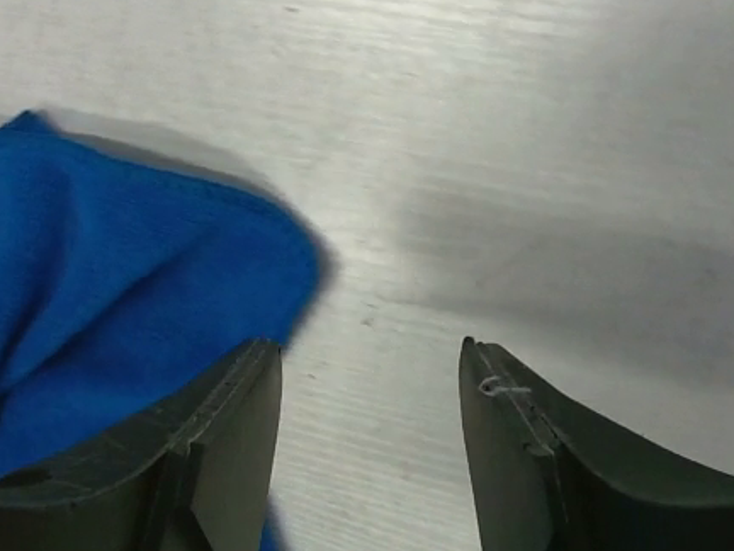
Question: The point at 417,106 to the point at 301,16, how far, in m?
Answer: 0.041 m

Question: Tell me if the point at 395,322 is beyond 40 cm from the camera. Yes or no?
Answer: No

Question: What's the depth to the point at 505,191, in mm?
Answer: Its depth is about 177 mm.

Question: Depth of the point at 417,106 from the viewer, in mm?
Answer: Somewhere near 178 mm.

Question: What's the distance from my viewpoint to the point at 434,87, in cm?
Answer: Somewhere near 17.5 cm.

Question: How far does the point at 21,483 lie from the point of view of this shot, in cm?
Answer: It's roughly 6.9 cm from the lens.

